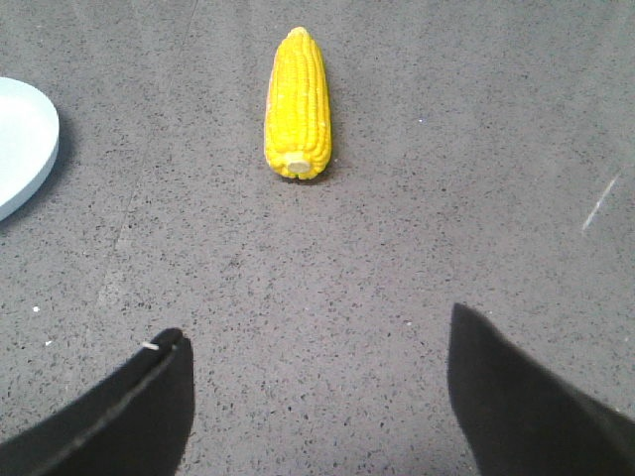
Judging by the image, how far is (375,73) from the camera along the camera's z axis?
0.468m

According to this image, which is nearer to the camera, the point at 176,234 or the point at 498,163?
the point at 176,234

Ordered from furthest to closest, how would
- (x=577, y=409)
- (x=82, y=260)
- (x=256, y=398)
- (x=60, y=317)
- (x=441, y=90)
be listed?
(x=441, y=90), (x=82, y=260), (x=60, y=317), (x=256, y=398), (x=577, y=409)

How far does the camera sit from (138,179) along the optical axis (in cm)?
37.9

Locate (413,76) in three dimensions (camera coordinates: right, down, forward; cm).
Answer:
(9.4, -14.2, 46.5)

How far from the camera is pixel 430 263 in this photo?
0.335 metres

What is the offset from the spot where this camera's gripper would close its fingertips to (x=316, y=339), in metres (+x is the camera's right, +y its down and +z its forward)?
(-0.002, 0.038, 0.183)

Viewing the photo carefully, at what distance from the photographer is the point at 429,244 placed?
345mm

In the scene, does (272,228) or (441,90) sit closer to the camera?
(272,228)

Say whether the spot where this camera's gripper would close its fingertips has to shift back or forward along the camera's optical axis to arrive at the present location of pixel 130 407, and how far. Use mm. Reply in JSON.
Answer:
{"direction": "back", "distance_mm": 34}

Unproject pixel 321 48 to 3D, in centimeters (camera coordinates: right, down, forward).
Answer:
(0.8, -17.9, 49.3)

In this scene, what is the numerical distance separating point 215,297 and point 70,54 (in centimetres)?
32.0

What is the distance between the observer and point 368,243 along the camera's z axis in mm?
344

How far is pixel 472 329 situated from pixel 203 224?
27.3 centimetres

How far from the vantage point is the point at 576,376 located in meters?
0.288

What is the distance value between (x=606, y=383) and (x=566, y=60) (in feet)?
1.084

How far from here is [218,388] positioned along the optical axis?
281mm

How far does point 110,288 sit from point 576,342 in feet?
0.968

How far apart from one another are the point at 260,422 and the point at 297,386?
28 mm

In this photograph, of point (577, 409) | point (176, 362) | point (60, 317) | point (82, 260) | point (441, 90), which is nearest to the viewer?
point (577, 409)

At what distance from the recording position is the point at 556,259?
339 millimetres

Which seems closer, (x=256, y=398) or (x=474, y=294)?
(x=256, y=398)

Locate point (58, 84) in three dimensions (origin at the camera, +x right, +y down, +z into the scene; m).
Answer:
(-0.234, -0.129, 0.450)

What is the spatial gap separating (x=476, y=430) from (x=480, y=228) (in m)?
0.270

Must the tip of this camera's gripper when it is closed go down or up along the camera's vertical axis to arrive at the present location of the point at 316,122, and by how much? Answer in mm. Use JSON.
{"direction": "up", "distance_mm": 109}

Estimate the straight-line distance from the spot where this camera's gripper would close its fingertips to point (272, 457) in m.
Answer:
0.170

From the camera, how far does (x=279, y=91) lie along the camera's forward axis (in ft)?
1.251
